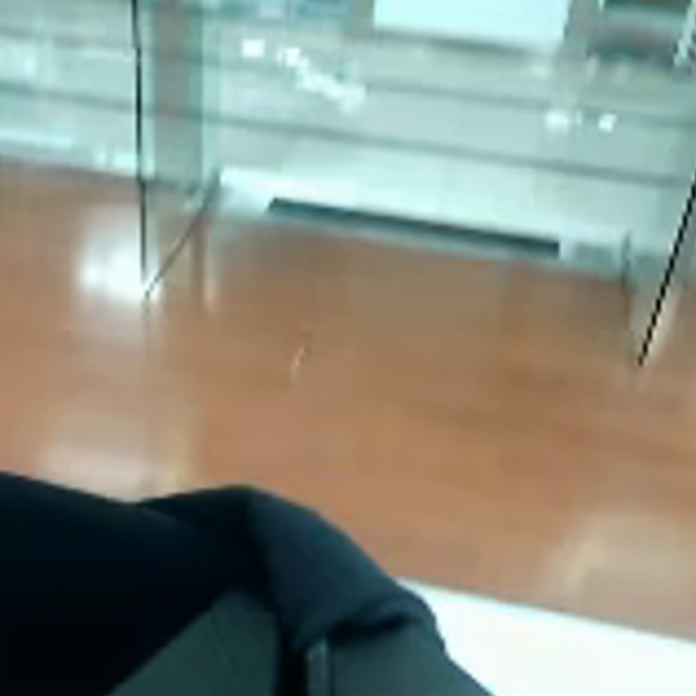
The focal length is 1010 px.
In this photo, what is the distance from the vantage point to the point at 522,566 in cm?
98.5

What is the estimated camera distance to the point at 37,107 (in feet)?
5.207

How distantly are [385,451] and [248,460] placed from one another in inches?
5.92

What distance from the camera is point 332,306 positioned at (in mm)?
1332

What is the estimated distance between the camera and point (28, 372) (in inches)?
45.35

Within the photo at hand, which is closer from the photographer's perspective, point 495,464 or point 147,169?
point 495,464

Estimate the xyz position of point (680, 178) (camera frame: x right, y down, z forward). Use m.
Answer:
(0.462, -0.236, 1.450)

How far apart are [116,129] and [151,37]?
6.69 inches

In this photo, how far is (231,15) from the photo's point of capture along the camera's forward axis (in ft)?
4.796

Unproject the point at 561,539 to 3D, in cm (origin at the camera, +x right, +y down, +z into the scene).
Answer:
(21.3, 19.2, 101.8)

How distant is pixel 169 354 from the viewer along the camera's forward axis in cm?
120.6

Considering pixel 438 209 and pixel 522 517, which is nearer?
pixel 522 517

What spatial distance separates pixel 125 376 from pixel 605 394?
57.1cm

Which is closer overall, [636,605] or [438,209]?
[636,605]

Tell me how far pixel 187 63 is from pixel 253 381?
571 mm

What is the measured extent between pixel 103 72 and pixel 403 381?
0.711m

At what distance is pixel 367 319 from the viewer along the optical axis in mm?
1314

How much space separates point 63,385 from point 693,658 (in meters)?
0.709

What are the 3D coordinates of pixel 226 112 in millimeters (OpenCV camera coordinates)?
(-184, -356, 1532)

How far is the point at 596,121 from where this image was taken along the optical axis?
1437 mm

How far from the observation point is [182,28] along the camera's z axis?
4.862ft
